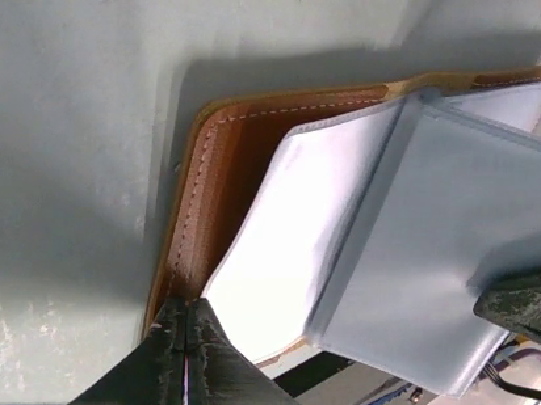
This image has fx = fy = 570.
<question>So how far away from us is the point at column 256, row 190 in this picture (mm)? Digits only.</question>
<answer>139</answer>
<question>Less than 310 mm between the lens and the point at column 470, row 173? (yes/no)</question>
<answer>Yes.</answer>
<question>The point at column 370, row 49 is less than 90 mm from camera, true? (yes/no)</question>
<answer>No.</answer>
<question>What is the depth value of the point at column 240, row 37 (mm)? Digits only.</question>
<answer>117</answer>
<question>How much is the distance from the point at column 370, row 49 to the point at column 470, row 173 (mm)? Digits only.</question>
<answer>46</answer>
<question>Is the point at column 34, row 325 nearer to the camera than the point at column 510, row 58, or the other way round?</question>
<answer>point at column 34, row 325</answer>
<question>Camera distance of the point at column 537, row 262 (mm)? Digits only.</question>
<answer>172</answer>
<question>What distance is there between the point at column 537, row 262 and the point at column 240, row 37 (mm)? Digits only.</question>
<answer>111</answer>
